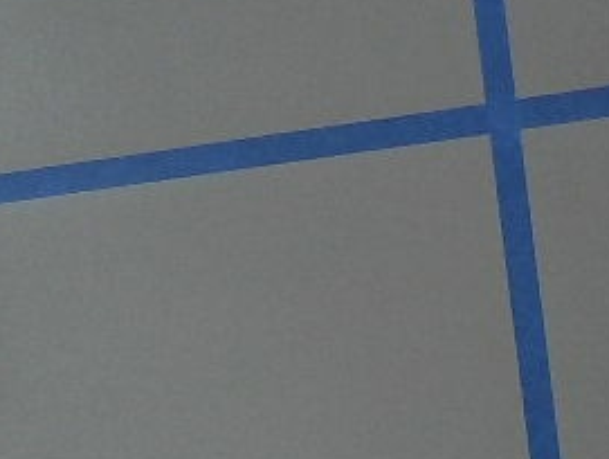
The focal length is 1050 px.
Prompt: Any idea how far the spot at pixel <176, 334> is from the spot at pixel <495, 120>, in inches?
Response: 5.0

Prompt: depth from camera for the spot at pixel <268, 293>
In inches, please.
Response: 13.8

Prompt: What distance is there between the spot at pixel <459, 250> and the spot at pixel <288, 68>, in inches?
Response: 3.2

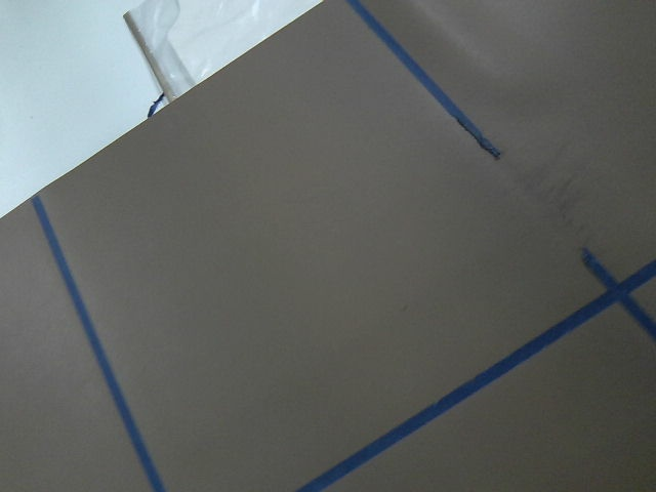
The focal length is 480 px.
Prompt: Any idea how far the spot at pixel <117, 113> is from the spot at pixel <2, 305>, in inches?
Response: 11.9

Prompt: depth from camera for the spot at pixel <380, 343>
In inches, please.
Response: 15.7

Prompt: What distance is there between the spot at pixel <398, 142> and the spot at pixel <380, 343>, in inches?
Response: 7.3

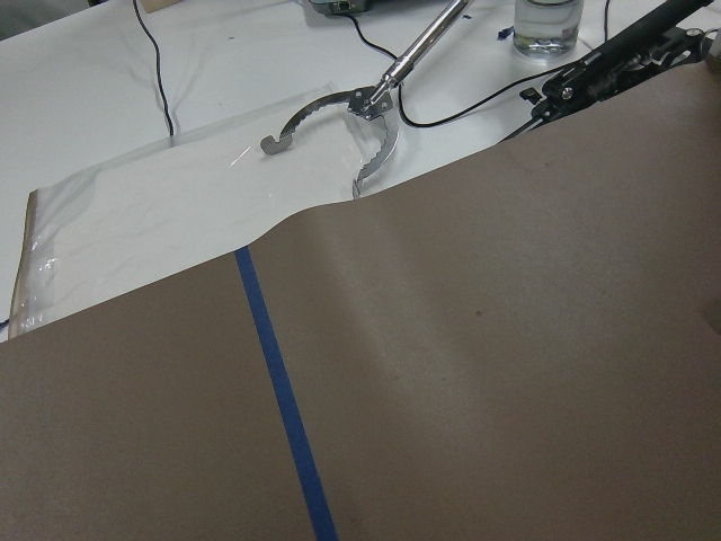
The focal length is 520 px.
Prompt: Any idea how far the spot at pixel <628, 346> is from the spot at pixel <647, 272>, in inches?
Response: 2.0

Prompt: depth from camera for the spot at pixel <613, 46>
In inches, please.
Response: 18.7

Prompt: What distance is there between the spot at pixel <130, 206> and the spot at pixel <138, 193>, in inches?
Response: 0.8

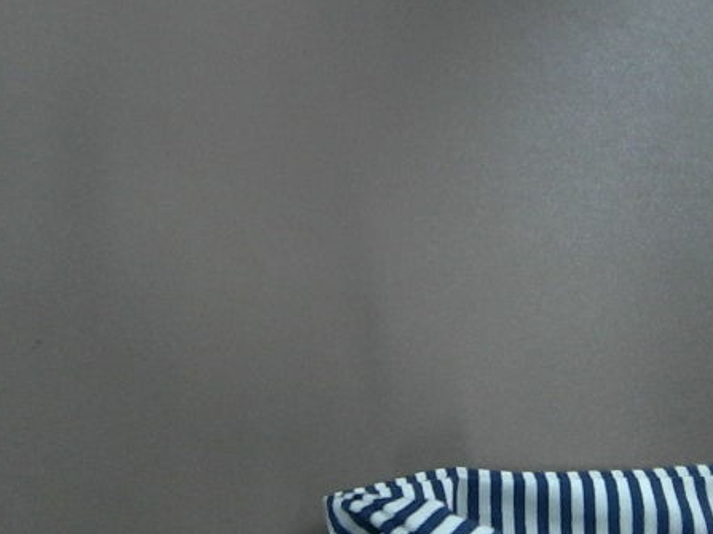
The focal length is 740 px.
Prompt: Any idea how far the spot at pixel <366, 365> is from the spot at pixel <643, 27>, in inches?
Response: 6.1

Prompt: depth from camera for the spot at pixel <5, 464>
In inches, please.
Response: 8.6

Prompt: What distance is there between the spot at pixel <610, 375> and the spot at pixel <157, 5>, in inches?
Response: 7.8

